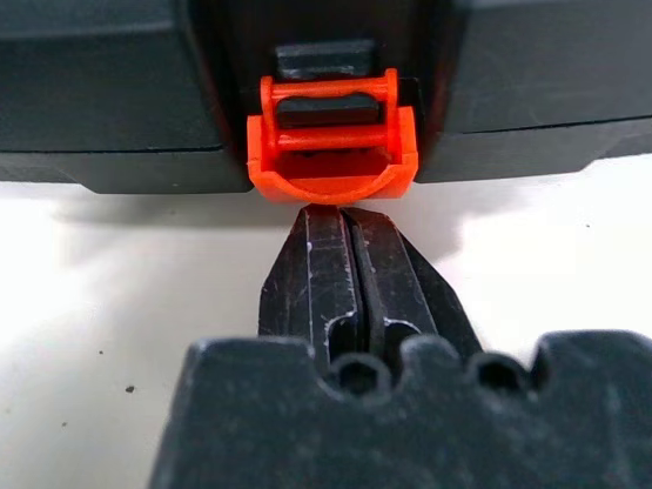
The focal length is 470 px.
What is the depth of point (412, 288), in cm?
6.5
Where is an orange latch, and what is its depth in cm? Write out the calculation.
Position in the image: (340, 176)
Edge pixels: (248, 143), (414, 134)
Size in the image = √((414 - 248)² + (143 - 134)²) = 166 px
Real size ≈ 2.4 cm
Distance from the camera = focal length · real size / size in the image = 470 · 2.4 / 166 = 6.8 cm
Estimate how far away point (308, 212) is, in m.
0.08
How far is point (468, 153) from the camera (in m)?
0.08
